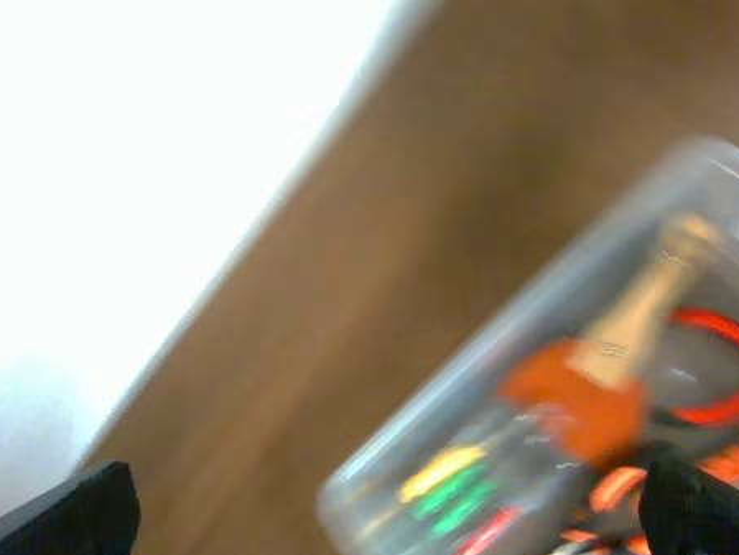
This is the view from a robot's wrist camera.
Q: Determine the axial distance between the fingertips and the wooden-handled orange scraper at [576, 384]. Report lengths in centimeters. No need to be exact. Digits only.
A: 25
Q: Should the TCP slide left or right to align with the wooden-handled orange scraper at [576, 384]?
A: right
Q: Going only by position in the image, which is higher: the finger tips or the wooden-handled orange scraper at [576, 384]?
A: the wooden-handled orange scraper at [576, 384]
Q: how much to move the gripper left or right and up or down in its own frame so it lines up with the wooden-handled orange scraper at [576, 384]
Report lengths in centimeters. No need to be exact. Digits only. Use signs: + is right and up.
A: [14, -16]
